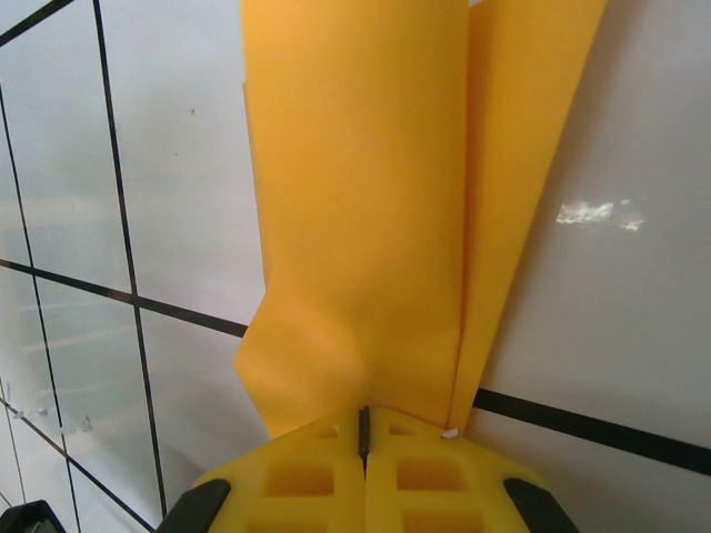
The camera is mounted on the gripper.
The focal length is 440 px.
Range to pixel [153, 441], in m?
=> Somewhere near 0.164 m.
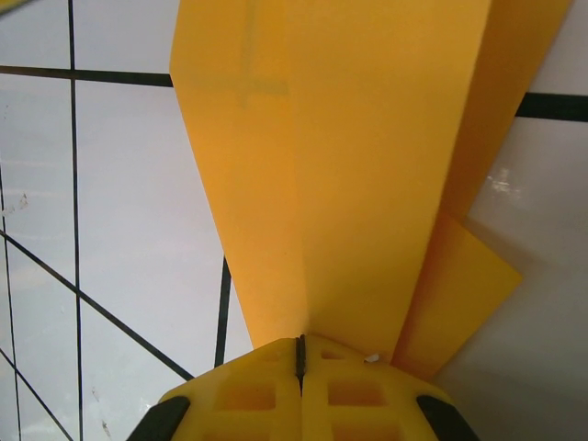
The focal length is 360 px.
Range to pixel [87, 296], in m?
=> Somewhere near 0.170 m.
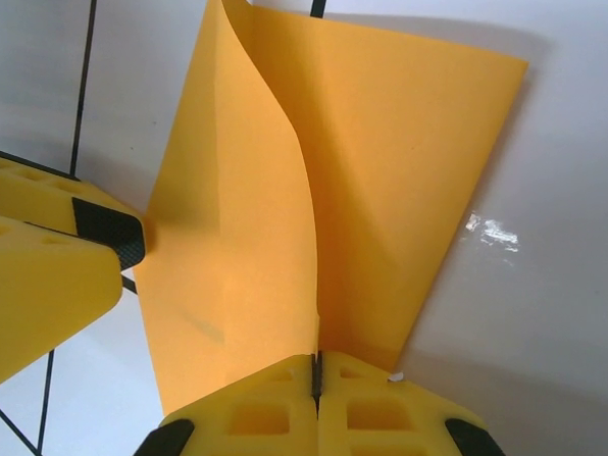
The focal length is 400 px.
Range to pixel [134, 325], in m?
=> Somewhere near 0.144 m.
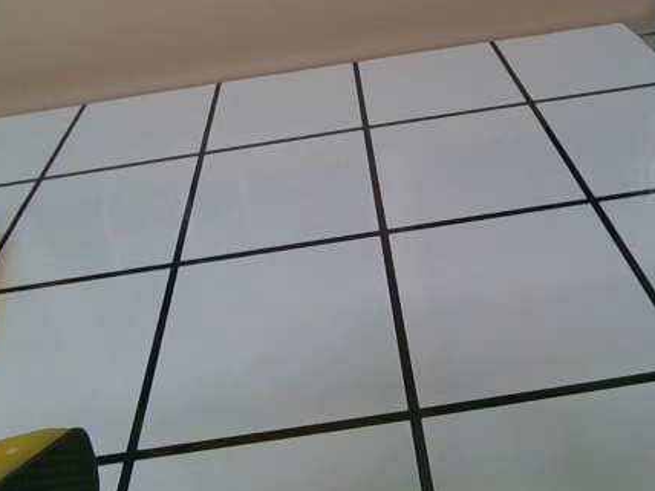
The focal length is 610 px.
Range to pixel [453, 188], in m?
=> Somewhere near 0.302 m.
